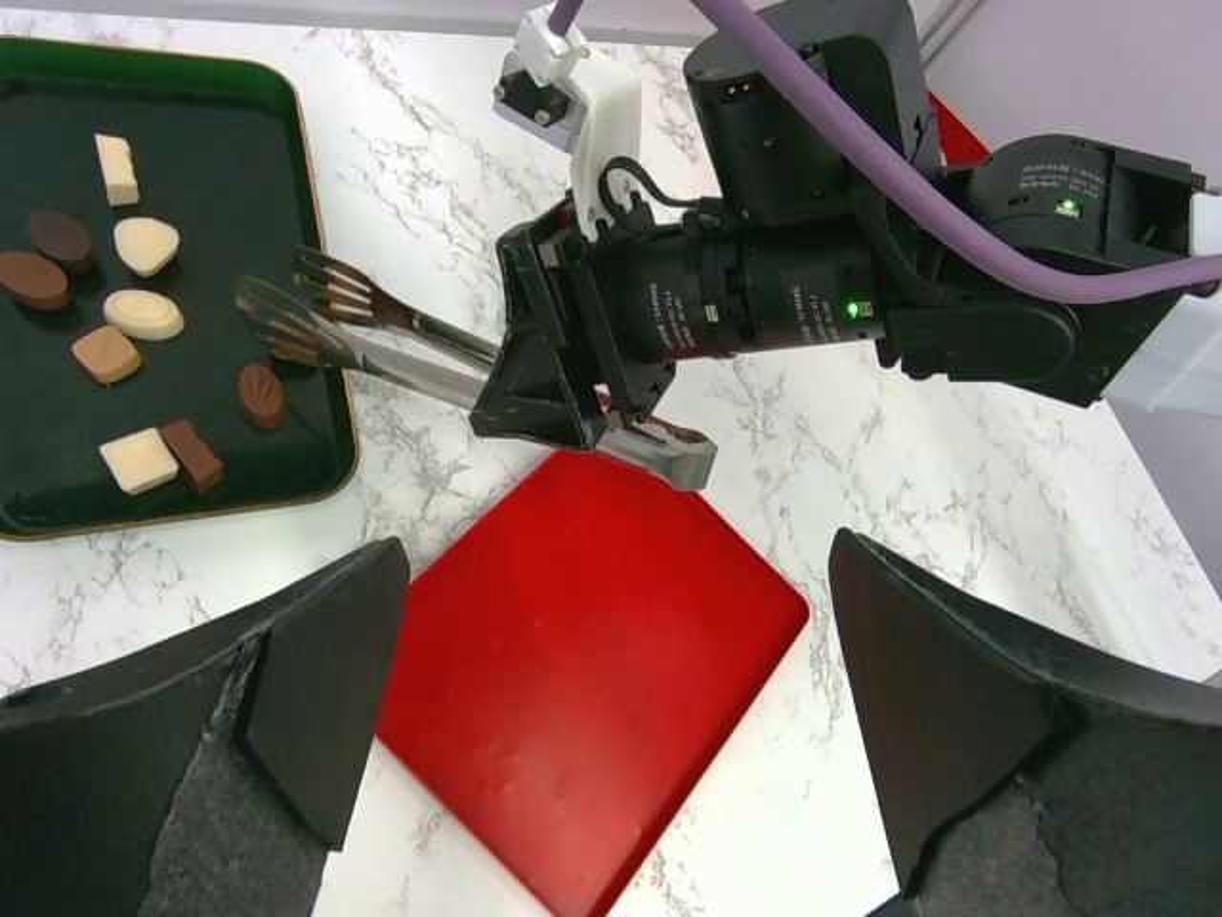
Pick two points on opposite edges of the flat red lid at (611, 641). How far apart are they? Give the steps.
Real size ≈ 24.7 cm
Edges: (449, 809), (728, 523)
Size in the image = √((728 − 449)² + (809 − 523)²) = 400 px
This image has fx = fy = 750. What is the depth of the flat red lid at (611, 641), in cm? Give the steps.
Distance = focal length × real size ÷ size in the image = 750 × 24.7 ÷ 400 = 46.3 cm
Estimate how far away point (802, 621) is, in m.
0.504
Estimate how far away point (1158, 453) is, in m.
0.744
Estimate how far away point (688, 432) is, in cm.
35.6
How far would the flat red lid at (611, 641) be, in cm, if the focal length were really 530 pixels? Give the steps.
Distance = focal length × real size ÷ size in the image = 530 × 24.7 ÷ 400 = 32.7 cm
